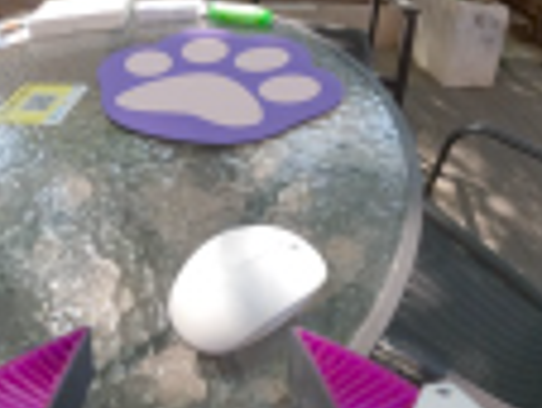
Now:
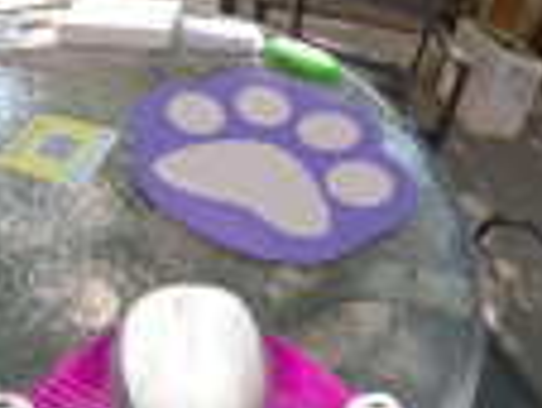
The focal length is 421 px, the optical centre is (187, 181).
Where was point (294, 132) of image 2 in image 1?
[232, 63]
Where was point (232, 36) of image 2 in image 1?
[177, 7]
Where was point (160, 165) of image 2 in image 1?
[121, 98]
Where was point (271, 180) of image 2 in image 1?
[212, 96]
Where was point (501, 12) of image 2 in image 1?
out of view
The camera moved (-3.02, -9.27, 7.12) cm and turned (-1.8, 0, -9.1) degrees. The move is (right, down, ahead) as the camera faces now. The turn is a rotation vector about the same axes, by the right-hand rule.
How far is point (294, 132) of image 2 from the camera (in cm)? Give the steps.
Same point in image 1: (232, 63)
Lens distortion: small
Corrected for the turn = (232, 63) rotated by (1.8, 0, 9.1) degrees = (252, 57)
Parallax in y = 57 − 132 = -75 px
Pixels from centre = 57 − 181 = -124 px
Depth = (focal length × move down − pixels from centre × move ahead) / parallax = (421 × (-9.27) − (-124) × 7.12) / (-75) = (-3902.67 − (-882.88)) / (-75) = -3019.79 / (-75) = 40.3 cm
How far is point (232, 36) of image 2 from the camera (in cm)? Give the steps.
Same point in image 1: (177, 7)
Lens distortion: too large to triangulate
Estimated depth ≈ 52.7 cm
